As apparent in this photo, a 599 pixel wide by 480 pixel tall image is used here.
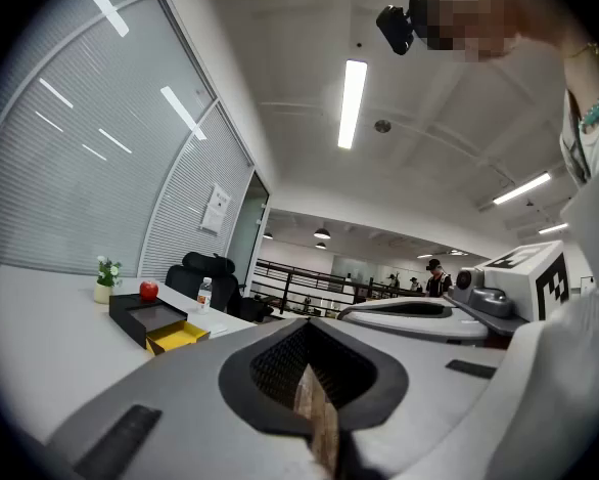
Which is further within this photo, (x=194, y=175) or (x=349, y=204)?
(x=349, y=204)

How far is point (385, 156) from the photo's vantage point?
2.69 meters

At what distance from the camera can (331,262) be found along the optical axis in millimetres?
4512

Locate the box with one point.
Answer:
[134,315]

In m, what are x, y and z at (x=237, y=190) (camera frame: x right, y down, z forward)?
(-0.833, -0.657, 1.950)

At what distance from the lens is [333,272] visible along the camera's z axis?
4.42 metres

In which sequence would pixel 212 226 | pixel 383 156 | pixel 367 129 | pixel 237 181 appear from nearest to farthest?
pixel 212 226
pixel 237 181
pixel 367 129
pixel 383 156

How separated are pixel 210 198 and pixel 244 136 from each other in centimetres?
94.3

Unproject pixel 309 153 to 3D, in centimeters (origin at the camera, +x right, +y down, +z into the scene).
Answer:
(20.3, -196.3, 319.1)

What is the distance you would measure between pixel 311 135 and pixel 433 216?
3.15 meters

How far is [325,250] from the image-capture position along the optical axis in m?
4.61

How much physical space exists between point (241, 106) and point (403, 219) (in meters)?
3.34

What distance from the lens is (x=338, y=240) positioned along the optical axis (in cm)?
462.1

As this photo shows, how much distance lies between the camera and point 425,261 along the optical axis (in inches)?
161.61

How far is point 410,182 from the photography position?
2872mm

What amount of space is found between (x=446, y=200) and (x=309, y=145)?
3459 mm

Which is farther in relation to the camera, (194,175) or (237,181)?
(237,181)

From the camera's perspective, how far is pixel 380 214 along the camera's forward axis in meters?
2.84
